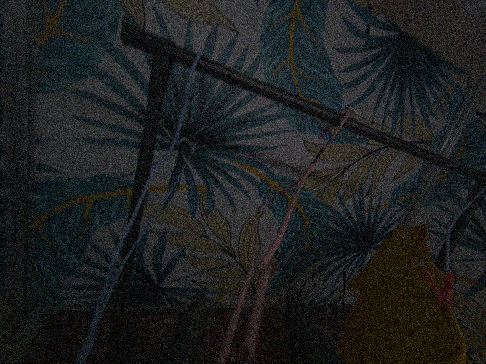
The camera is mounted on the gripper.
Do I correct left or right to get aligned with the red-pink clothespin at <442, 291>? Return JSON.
{"estimate": "right"}
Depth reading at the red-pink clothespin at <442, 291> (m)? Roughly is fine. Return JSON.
{"estimate_m": 0.31}
